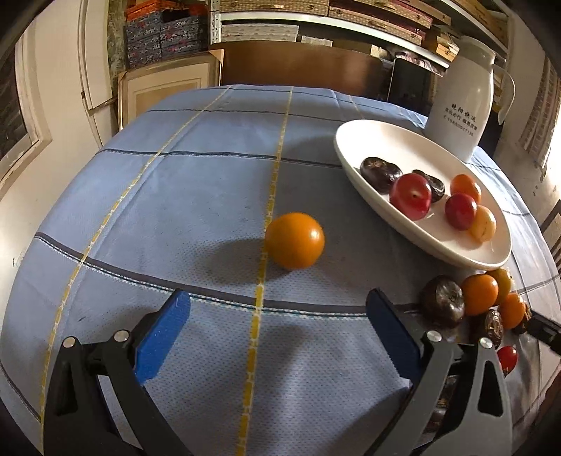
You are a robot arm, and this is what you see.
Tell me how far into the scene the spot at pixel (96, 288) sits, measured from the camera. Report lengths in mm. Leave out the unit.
118

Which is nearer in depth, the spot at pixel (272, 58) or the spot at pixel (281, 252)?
spot at pixel (281, 252)

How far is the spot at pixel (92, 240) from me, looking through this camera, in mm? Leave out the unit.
144

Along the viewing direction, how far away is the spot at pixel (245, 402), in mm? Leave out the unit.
89

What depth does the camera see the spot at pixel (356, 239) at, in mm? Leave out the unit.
169

